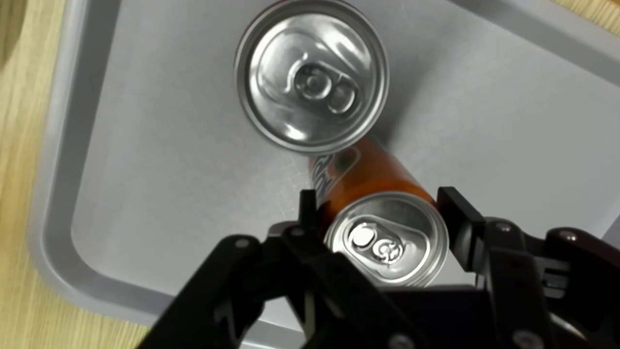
Estimate the distance that separates the tray near (169, 145) and the orange can near (382, 218).
A: 10.4 centimetres B: 23.7 centimetres C: 6.9 centimetres D: 15.7 centimetres
Answer:
D
Let me know the depth of the orange can near (382, 218).
A: 68.7 centimetres B: 14.2 centimetres C: 6.5 centimetres D: 31.3 centimetres
Answer:
B
From the camera, how far is the tray near (169, 145)?
A: 78.8 centimetres B: 42.9 centimetres C: 23.3 centimetres
Answer:
C
Can you tell me whether the surface at (543, 106) or the surface at (169, 319) is closer to the camera?
A: the surface at (543, 106) B: the surface at (169, 319)
Answer:
B
The surface at (84, 279) is how far from the camera?
A: 49.3 centimetres B: 25.7 centimetres C: 13.4 centimetres D: 94.7 centimetres
Answer:
B
I need the actual distance from the surface at (550, 71) to the surface at (543, 106), not the on-screen one.
Answer:
2.3 centimetres
Is the surface at (117, 329) more remote from the camera than the surface at (550, 71)?
A: Yes B: No
Answer:
A
